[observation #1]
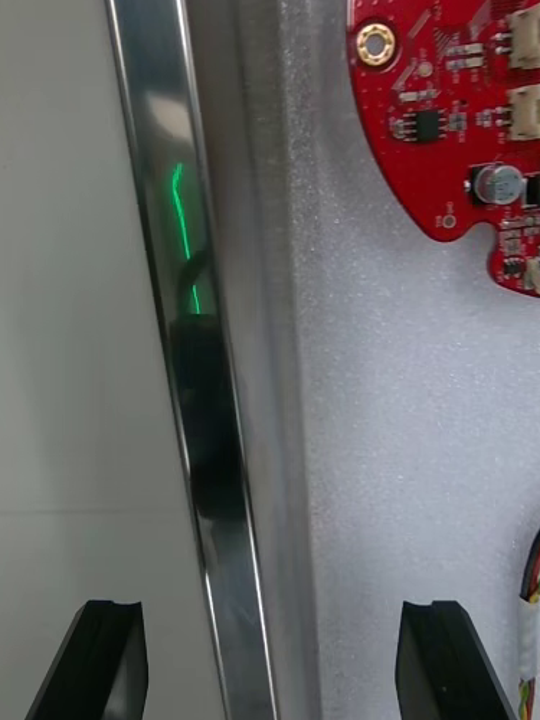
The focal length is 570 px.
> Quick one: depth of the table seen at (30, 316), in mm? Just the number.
127
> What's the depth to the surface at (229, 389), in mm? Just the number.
94
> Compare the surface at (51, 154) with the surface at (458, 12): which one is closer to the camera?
surface at (458, 12)
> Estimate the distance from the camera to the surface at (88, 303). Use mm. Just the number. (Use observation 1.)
125
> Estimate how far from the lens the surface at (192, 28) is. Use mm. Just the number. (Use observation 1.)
78
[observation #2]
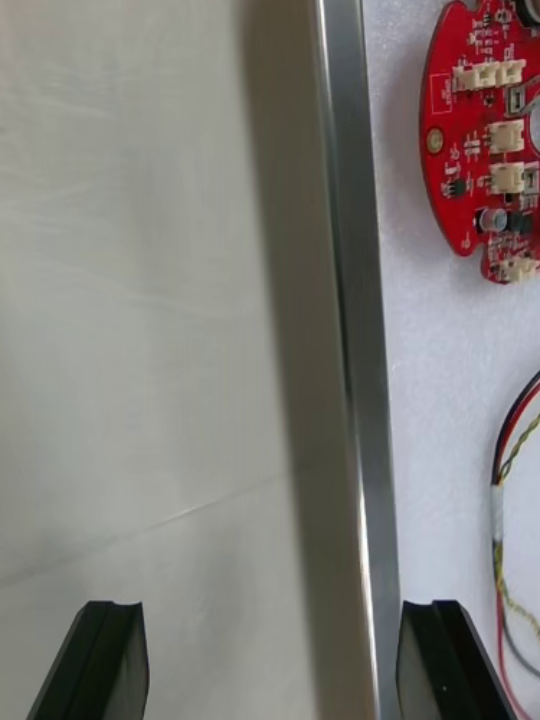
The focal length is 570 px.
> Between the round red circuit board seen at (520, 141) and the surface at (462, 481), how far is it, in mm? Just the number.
121
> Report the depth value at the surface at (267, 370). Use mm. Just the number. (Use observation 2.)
166
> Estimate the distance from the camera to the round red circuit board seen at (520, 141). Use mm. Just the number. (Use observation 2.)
168
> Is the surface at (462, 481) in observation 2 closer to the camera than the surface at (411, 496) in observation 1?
No.
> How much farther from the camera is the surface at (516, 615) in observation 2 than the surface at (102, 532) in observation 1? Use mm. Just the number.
104
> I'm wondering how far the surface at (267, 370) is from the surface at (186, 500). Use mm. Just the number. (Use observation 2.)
44
